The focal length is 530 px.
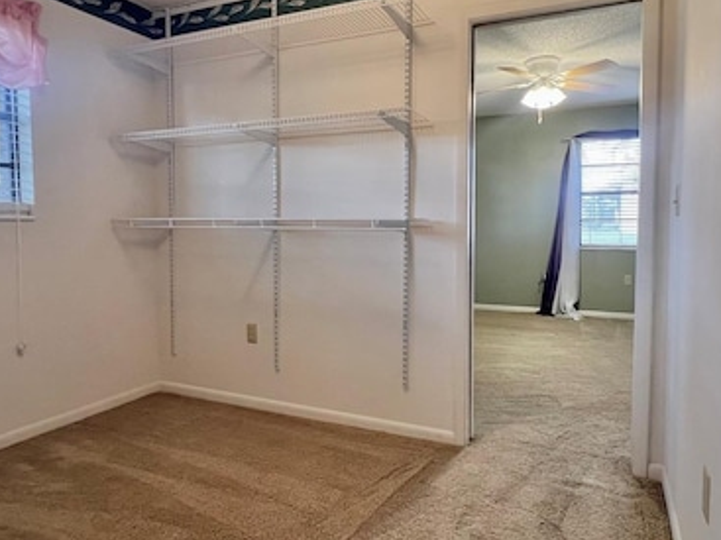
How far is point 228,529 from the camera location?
6.17 feet

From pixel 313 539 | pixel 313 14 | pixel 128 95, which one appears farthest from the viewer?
pixel 128 95

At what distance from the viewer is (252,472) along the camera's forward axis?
2315 mm

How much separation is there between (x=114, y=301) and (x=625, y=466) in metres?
2.84

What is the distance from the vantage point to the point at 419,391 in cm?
266

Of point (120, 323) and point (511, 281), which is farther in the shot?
point (511, 281)

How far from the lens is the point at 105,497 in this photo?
213cm

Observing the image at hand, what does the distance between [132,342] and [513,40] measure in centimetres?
323

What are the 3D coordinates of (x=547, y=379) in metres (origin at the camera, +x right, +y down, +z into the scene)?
(1.31, 0.78, 3.60)

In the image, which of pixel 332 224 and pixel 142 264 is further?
pixel 142 264

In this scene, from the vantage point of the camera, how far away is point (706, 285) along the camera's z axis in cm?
134

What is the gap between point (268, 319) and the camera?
10.2 feet

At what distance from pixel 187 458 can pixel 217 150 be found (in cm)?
174

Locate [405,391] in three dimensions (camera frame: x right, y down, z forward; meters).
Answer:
(0.24, 0.63, 2.70)

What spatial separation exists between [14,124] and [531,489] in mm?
2920

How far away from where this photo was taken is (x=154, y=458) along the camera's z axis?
2.48 meters

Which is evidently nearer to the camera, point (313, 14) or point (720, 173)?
point (720, 173)

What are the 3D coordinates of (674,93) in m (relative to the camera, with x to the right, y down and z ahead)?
(1.25, -0.70, 2.04)

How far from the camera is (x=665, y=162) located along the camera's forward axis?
6.84ft

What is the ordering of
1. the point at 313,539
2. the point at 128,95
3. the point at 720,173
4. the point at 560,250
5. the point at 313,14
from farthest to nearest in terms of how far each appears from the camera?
the point at 560,250, the point at 128,95, the point at 313,14, the point at 313,539, the point at 720,173

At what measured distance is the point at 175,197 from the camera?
340 cm

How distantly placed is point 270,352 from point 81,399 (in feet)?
3.41

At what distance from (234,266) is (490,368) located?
202 centimetres
